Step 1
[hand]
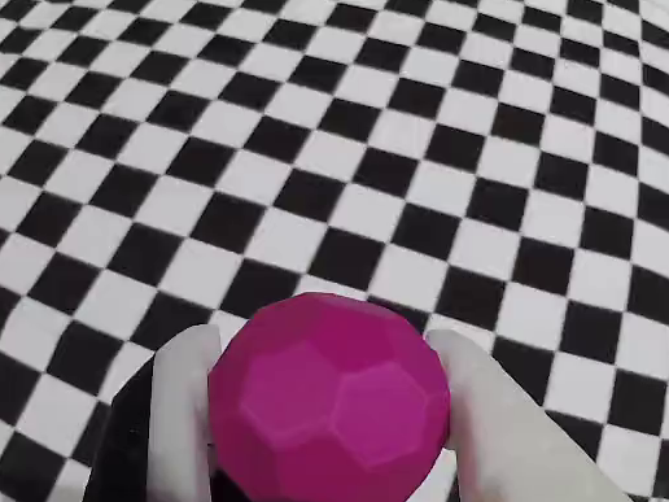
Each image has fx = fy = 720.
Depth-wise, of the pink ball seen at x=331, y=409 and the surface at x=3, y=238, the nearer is the pink ball seen at x=331, y=409.
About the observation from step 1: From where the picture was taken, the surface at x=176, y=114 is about 10.1 inches away.
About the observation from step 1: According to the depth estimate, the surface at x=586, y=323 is 8.2 inches from the camera.
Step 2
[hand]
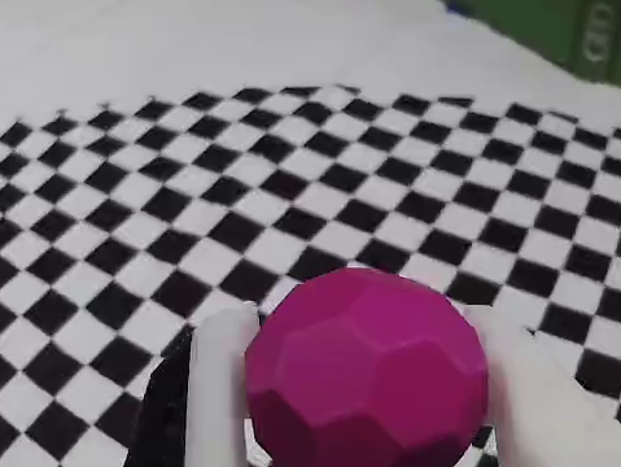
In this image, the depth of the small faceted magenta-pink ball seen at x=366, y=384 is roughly 3.6 inches.
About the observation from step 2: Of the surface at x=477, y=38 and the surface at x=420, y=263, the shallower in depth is the surface at x=420, y=263.
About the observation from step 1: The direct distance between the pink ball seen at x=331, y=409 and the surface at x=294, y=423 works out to 0.2 inches.
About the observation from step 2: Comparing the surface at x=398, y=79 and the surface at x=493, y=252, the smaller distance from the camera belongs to the surface at x=493, y=252.
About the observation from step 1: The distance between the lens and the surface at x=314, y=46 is 11.2 inches.
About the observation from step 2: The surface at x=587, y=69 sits 16.5 inches from the camera.
